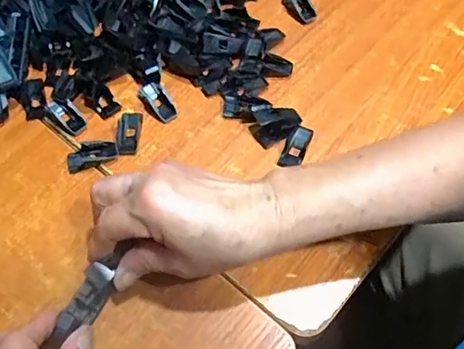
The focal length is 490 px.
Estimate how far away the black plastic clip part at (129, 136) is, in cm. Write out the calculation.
Opposite edges: (131, 112), (125, 155)
Real size ≈ 3.6 cm
Size in the image = √((131 - 125)² + (155 - 112)²) = 43 px
Distance from the camera = focal length × real size / size in the image = 490 × 3.6 / 43 = 41.0 cm
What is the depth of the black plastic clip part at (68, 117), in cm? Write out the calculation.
Opposite edges: (50, 102), (83, 131)
Real size ≈ 3.8 cm
Size in the image = √((83 - 50)² + (131 - 102)²) = 44 px
Distance from the camera = focal length × real size / size in the image = 490 × 3.8 / 44 = 42.3 cm
